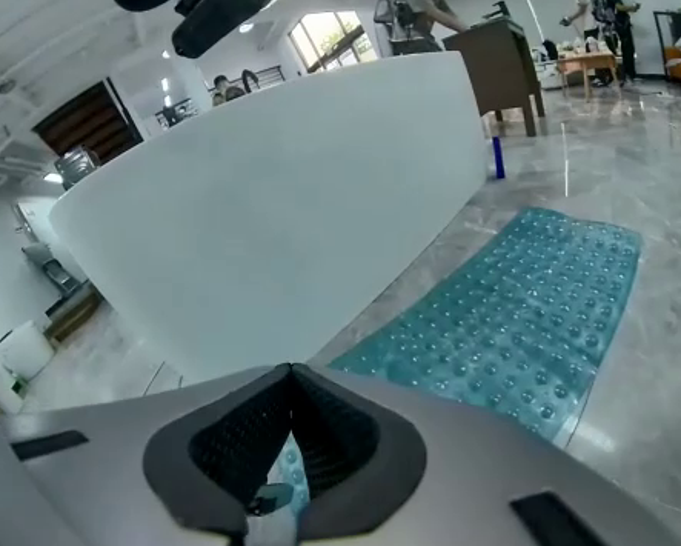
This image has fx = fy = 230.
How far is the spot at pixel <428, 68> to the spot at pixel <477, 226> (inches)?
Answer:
21.1 in
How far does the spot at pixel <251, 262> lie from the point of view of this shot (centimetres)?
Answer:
39.6 cm
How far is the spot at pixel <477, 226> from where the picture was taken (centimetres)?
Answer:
72.3 cm
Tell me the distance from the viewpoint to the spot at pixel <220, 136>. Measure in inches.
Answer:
12.0 in
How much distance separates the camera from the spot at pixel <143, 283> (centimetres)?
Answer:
28.8 cm
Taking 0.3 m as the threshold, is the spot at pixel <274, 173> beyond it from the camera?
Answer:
Yes
